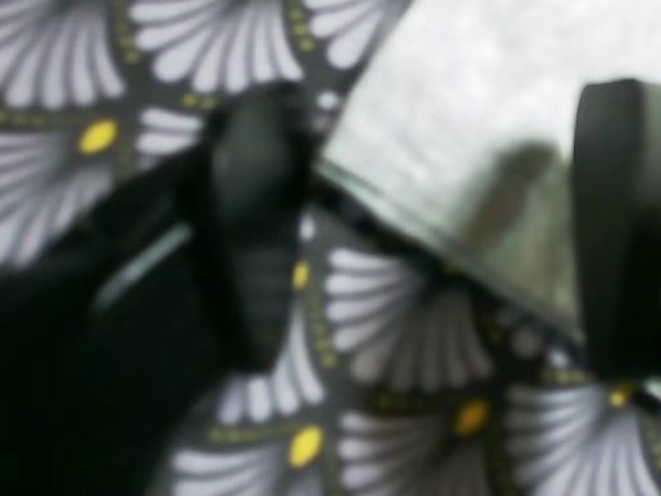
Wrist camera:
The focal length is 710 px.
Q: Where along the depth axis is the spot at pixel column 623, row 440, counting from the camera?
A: Approximately 120 mm
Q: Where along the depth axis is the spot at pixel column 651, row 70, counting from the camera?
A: Approximately 118 mm
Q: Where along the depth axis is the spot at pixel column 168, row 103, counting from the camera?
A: Approximately 115 mm
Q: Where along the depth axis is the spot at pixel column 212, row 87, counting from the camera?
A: Approximately 116 mm
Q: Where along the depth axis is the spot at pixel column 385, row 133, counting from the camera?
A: Approximately 115 mm
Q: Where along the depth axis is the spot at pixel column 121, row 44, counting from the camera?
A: Approximately 115 mm
